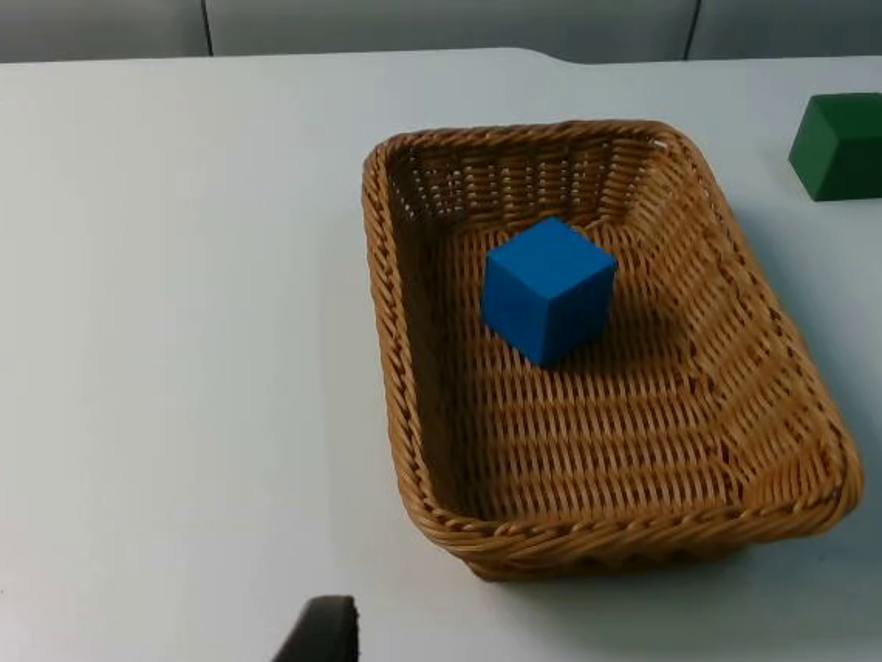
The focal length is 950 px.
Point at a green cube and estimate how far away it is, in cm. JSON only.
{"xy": [840, 155], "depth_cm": 60.8}
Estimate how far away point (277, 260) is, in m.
0.596
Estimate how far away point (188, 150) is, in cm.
67.2
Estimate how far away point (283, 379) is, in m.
0.529
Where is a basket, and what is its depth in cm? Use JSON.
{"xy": [686, 436], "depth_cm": 49.1}
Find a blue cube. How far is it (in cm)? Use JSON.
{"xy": [548, 279], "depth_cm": 49.0}
